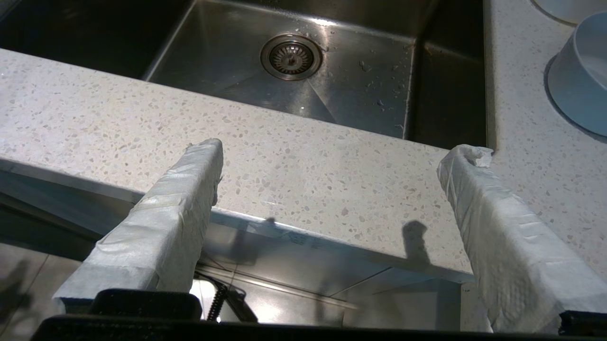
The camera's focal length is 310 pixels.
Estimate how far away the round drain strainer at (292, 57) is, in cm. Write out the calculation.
True size ≈ 11.5 cm
Edge pixels: (261, 57), (321, 57)
Apparent size = 321 − 261 = 60 px
Depth = focal length × true size / apparent size = 310 × 11.5 / 60 = 59.4 cm
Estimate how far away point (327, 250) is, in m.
0.24
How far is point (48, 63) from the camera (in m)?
0.28
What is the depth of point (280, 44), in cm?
59.6
